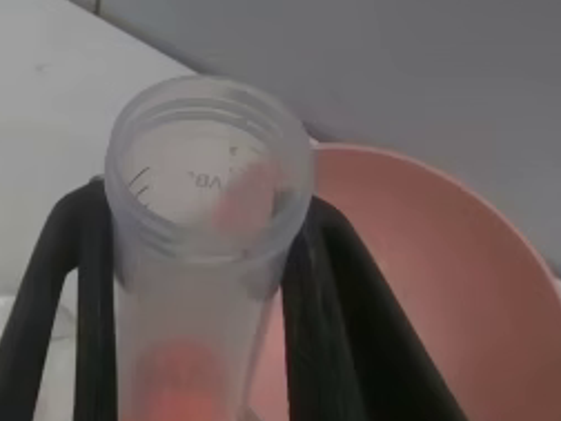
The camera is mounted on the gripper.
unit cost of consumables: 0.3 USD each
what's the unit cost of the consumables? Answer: It's 0.3 USD each.
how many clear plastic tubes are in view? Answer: just one
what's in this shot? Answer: Dark gripper fingers hold a translucent plastic tube, with a round pinkish-red object and a white surface behind it.
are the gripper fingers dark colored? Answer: Yes, they're black.
Estimate how far from the lens the spot at (x=533, y=237) is. Answer: about 416 millimeters
Looking at this photo, is the spot at (x=67, y=128) or the tube at (x=185, y=315) farther from where the picture was taken? Answer: the spot at (x=67, y=128)
